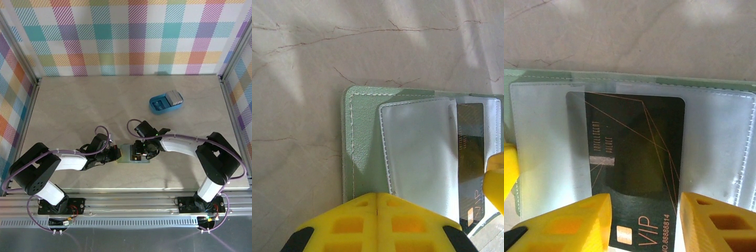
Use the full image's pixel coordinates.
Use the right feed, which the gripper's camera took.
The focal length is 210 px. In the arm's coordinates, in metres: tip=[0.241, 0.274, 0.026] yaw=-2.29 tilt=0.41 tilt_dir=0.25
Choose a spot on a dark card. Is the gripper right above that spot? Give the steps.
Dark card: at (634, 152)
Spot straight below the gripper: (650, 195)
Error right in the picture ≈ -0.008 m
Error up in the picture ≈ 0.021 m
Picture right, in the arm's axes = (cos(yaw), sin(yaw)) = (cos(-2.29), sin(-2.29)) = (-0.659, -0.752)
Picture up, in the arm's axes = (-sin(yaw), cos(yaw)) = (0.752, -0.659)
Move = error right × picture right + error up × picture up = -0.008 × (-0.659, -0.752) + 0.021 × (0.752, -0.659) = (0.021, -0.008) m
Target = tip + move = (0.241, 0.274) + (0.021, -0.008) = (0.262, 0.266) m
Distance to move = √(0.021² + (-0.008)²) = 0.022 m
Lined up (within 0.02 m)? 0.022 ≥ 0.02, so no
